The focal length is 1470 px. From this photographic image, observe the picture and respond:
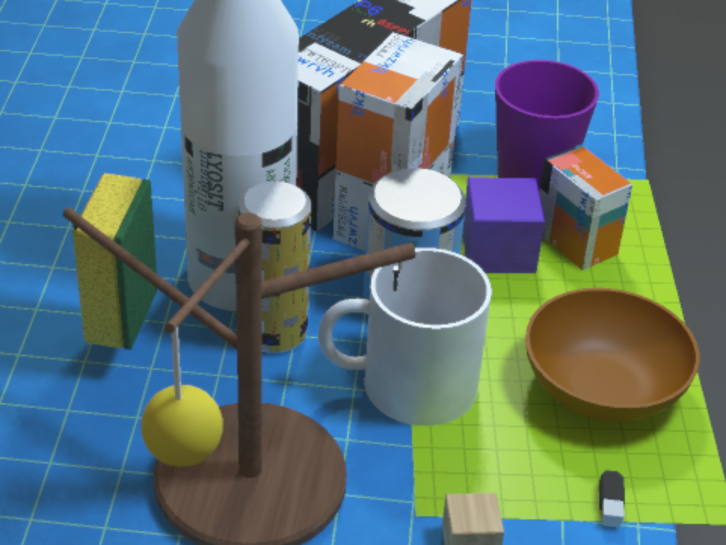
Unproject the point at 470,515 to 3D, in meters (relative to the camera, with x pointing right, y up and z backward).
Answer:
(0.072, -0.162, -0.985)

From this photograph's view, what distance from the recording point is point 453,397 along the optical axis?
3.542ft

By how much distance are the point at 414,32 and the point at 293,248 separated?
265mm

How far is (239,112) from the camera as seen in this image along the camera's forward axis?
1.05 metres

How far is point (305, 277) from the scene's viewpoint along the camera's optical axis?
0.93m

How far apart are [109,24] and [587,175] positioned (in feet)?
1.82

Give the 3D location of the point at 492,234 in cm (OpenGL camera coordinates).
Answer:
(10.5, 3.1, -119.7)

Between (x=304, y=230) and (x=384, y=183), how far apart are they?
92 mm

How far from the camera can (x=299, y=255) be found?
3.554ft

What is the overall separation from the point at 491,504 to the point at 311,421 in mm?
154

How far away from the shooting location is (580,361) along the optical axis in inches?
45.07

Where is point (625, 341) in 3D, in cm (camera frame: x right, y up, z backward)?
(20.5, -5.4, -115.4)

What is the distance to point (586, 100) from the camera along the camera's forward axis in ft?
4.17

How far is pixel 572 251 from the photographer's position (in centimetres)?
123.4

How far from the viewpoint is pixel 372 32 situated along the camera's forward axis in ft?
4.04

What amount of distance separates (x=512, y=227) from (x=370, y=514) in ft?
0.94

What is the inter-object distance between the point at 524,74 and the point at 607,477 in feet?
1.32

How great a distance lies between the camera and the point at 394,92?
114.0 centimetres
